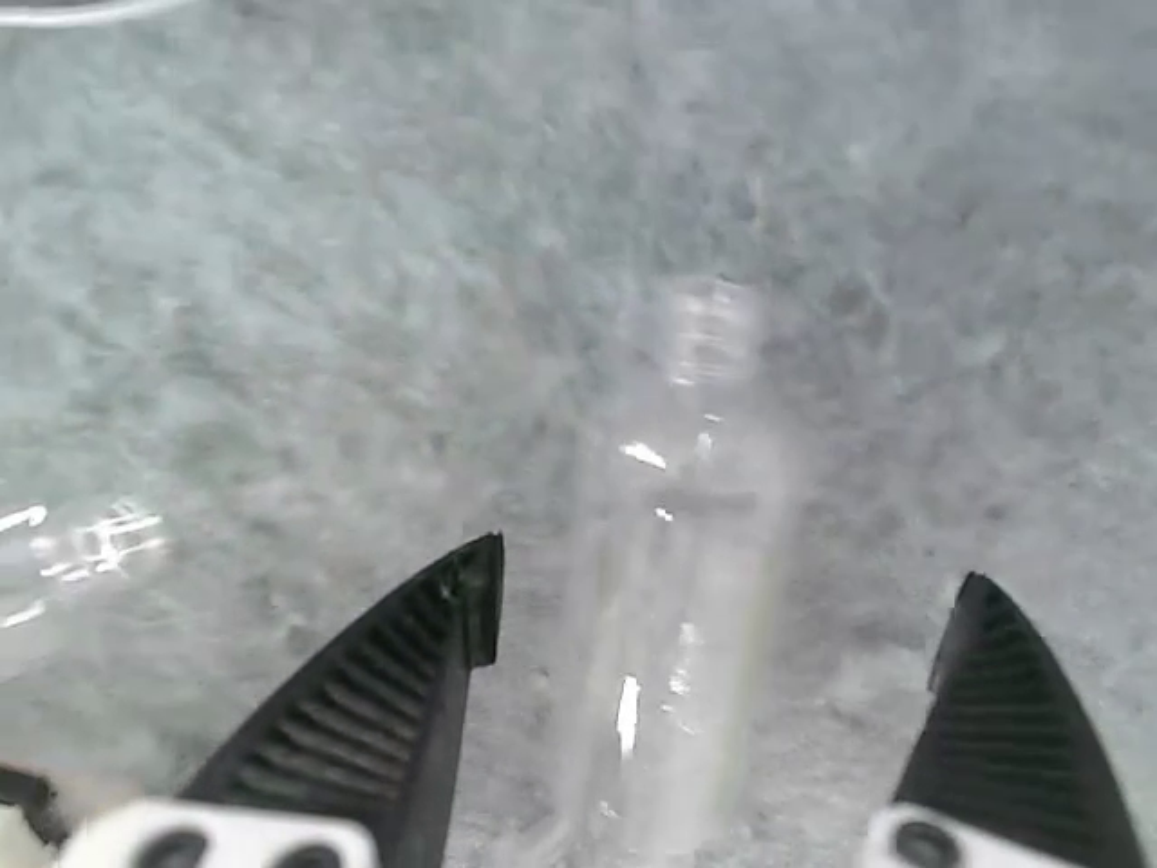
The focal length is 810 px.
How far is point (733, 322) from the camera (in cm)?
16.5
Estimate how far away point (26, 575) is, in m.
0.19
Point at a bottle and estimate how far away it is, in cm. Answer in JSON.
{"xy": [684, 525], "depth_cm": 18.3}
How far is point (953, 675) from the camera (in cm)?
10.1
